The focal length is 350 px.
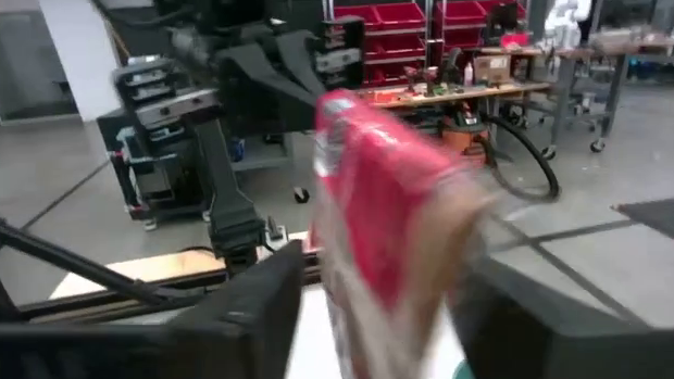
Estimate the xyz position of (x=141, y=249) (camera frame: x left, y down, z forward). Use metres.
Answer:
(1.279, 0.392, 2.279)

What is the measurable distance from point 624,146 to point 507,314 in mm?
4327

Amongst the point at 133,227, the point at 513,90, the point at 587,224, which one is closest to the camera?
the point at 587,224

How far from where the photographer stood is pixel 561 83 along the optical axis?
3.122 m

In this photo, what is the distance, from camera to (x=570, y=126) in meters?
3.977

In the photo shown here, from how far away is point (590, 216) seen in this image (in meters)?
2.319

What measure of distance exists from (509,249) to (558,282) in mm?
332

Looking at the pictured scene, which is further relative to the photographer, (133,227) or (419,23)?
(419,23)

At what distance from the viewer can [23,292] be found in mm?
2005

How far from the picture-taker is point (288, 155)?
114.03 inches

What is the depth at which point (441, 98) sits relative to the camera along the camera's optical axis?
2.928 m

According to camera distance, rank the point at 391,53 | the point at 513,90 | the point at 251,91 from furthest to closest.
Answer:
the point at 391,53 → the point at 513,90 → the point at 251,91

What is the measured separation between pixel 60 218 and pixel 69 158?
5.483 ft

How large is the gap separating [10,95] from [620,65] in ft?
22.568

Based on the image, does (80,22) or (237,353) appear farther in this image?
(80,22)

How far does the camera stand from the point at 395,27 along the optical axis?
13.136ft

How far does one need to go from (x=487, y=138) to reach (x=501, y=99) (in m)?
0.674

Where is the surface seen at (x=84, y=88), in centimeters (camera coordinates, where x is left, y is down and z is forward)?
(316.8, -126.7, 435.5)

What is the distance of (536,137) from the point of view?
3.518 metres

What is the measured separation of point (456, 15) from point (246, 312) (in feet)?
15.042

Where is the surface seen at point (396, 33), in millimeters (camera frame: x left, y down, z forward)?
(-670, -1772, 3983)

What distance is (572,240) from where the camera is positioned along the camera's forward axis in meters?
2.092

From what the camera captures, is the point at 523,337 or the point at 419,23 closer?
the point at 523,337
